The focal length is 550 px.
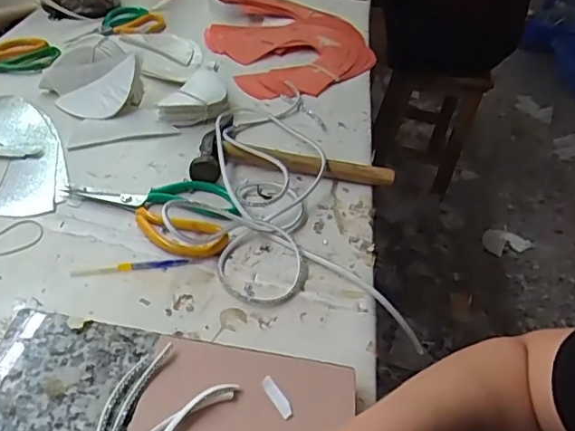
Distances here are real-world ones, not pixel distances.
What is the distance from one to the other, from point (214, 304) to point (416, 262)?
1.279m

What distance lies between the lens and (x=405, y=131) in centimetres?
226.2

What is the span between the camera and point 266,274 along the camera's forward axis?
1.785ft

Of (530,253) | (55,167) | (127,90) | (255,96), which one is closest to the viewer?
(55,167)

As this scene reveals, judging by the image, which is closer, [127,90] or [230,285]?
[230,285]

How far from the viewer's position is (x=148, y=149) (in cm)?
67.1

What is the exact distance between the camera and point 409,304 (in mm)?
1535

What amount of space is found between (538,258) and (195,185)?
4.986 ft

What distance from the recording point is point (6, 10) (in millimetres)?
896

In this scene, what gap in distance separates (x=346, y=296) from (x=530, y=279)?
4.511 ft

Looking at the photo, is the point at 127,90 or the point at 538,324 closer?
the point at 127,90

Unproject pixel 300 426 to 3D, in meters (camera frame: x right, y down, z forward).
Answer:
(0.009, 0.152, 0.397)

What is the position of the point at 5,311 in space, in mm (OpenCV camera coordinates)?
(-246, 84, 457)

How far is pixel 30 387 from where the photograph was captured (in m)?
0.384

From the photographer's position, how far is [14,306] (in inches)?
18.18

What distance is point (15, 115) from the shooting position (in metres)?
0.674

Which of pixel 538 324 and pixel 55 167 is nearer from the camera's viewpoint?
pixel 55 167

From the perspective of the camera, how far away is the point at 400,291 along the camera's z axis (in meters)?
1.561

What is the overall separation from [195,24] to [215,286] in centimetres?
67.4

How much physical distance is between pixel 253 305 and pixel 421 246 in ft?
4.404

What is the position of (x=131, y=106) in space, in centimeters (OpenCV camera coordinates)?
(-21.5, -15.1, 73.9)

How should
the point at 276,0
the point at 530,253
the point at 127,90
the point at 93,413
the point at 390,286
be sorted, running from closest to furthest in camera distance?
1. the point at 93,413
2. the point at 127,90
3. the point at 276,0
4. the point at 390,286
5. the point at 530,253

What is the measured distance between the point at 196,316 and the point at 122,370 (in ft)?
0.318
